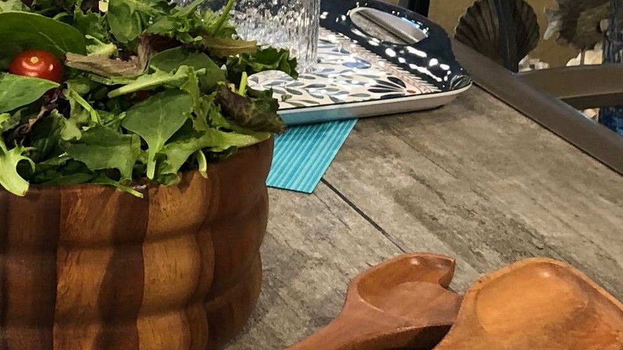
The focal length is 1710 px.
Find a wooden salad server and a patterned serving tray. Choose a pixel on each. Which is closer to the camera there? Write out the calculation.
Wooden salad server: pixel (349, 336), depth ≈ 99.9 cm
Patterned serving tray: pixel (370, 66), depth ≈ 141.3 cm
Comparison: 99.9 < 141.3
Closer to the camera: wooden salad server
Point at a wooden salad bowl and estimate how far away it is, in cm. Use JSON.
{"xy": [17, 266], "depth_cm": 93.1}
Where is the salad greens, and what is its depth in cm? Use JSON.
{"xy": [34, 123], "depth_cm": 92.4}
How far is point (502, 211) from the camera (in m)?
1.200
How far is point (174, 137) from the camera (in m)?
0.940
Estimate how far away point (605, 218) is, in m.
1.194
